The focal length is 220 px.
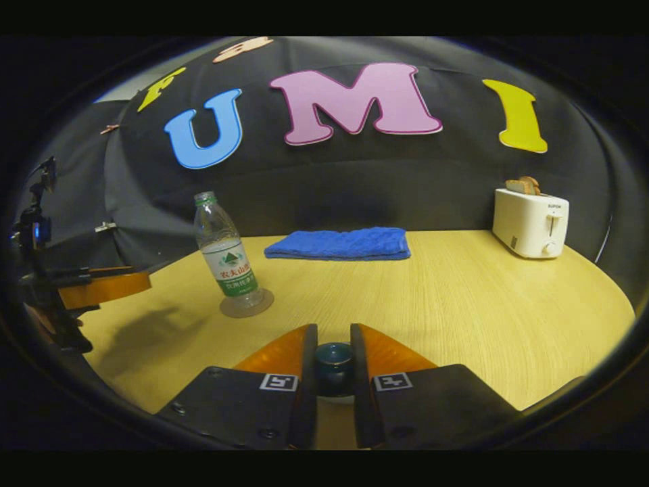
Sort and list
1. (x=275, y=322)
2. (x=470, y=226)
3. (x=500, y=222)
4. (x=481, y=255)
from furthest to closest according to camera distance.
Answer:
(x=470, y=226)
(x=500, y=222)
(x=481, y=255)
(x=275, y=322)

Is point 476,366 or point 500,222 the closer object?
point 476,366

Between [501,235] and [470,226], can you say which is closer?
[501,235]

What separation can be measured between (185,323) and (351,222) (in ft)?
1.658

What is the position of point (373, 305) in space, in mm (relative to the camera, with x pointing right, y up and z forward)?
(73, -104, 303)

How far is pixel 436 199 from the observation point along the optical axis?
0.509 m

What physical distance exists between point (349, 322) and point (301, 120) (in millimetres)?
510

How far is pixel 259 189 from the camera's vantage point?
0.611 m

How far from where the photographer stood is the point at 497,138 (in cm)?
34.7

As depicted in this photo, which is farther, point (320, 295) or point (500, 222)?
point (500, 222)

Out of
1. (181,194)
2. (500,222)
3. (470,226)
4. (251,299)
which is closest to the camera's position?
(251,299)

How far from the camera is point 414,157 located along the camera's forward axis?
0.456 meters

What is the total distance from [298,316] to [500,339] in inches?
11.13

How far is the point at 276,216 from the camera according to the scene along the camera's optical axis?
2.171 feet

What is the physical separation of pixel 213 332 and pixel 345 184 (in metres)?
0.482

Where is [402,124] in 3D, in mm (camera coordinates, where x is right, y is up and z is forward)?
(179, 317, 411)

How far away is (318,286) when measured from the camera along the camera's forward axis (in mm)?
387

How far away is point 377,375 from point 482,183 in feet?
1.931

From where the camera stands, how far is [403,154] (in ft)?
1.506

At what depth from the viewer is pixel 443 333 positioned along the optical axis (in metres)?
0.213

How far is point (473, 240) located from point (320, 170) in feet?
1.492

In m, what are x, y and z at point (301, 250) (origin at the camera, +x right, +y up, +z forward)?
(-0.058, -0.020, 0.535)

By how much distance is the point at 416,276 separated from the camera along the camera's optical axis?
36.2 centimetres
